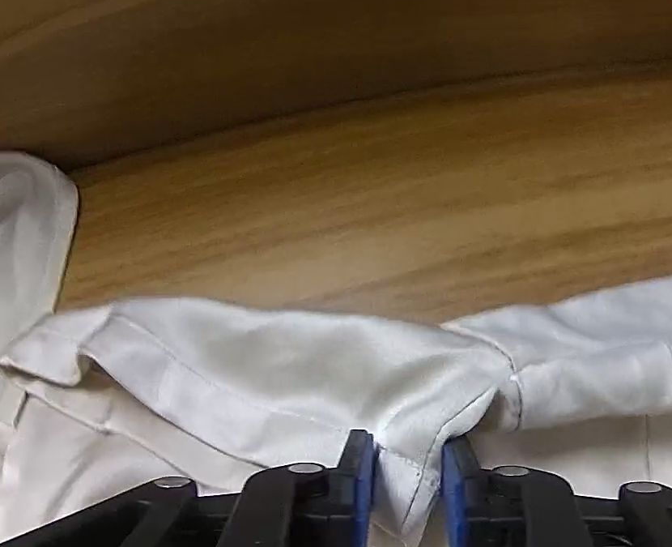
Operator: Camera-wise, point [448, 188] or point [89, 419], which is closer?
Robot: point [89, 419]
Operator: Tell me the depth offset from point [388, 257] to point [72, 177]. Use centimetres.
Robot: 7.1 centimeters
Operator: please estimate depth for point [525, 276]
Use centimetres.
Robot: 20.8 centimeters
